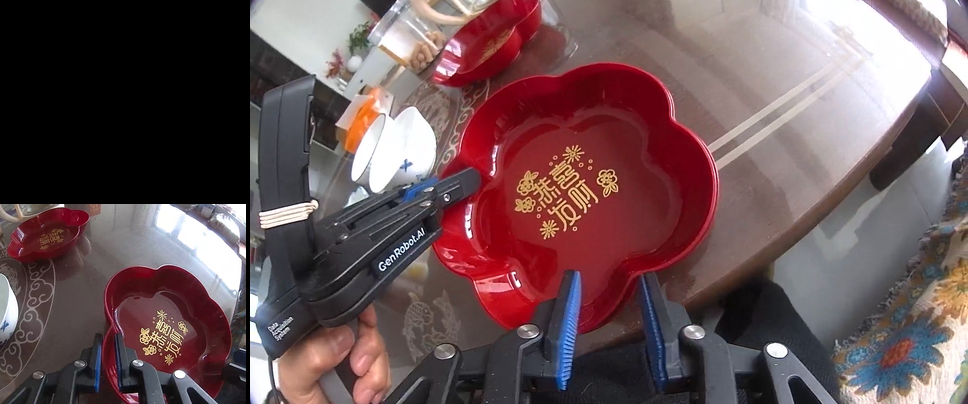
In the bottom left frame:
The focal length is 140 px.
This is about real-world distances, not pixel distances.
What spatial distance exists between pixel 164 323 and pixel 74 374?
133 mm

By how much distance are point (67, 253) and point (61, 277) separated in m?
0.057

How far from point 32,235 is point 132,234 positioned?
23.6cm

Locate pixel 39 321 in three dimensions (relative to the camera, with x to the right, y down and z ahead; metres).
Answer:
(-0.119, 0.026, 0.166)

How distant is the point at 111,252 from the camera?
0.781 ft

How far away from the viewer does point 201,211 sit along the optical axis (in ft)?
1.800

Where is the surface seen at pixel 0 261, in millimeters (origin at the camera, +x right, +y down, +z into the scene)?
(-279, -99, 204)

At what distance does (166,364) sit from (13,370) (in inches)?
8.26

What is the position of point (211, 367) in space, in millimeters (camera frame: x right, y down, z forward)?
(118, 82, 134)

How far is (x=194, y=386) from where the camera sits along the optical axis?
5.5 centimetres

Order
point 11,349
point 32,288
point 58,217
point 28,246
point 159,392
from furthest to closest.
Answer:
1. point 58,217
2. point 28,246
3. point 32,288
4. point 11,349
5. point 159,392

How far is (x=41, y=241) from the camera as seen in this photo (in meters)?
0.231

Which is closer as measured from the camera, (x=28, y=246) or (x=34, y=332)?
(x=34, y=332)

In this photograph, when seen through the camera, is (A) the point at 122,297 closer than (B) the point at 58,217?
Yes

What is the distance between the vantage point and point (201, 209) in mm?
541

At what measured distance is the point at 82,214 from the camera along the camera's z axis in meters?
0.236

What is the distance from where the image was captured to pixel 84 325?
0.174 meters

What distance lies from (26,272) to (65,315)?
0.125m

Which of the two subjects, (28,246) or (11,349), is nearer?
(11,349)

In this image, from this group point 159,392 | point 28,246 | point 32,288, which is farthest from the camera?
point 28,246

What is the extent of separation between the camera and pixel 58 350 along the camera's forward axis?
15.4 centimetres

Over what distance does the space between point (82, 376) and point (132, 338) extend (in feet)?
0.310

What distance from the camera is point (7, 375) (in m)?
0.121
